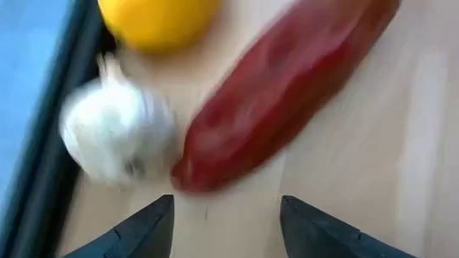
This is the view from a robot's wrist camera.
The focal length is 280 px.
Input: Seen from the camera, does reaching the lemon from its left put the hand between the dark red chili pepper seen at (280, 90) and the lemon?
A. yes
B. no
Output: B
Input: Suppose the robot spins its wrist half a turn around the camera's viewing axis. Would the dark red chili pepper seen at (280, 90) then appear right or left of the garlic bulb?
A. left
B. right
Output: A
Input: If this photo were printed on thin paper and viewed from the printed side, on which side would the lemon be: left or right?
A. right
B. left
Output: B
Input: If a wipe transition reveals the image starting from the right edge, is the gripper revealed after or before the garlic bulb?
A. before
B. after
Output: A
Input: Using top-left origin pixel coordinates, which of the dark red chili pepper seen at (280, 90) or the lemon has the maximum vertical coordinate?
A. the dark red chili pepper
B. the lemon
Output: A
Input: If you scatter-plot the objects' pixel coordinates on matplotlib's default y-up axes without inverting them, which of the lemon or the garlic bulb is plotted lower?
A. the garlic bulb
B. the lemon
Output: B
